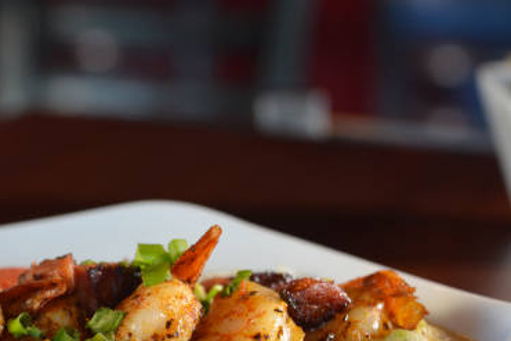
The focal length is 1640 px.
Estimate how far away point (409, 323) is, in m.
0.478
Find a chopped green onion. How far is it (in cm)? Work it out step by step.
Location: (158, 260)
Edges: (141, 272), (184, 240)
Size in pixels = √((184 − 141)² + (272 − 240)²) = 54 px
Actual size ≈ 1.6 cm
Depth = focal length × actual size ÷ size in pixels = 1640 × 1.6 ÷ 54 = 48.6 cm
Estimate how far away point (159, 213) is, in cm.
59.2
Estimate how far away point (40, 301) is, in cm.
46.9
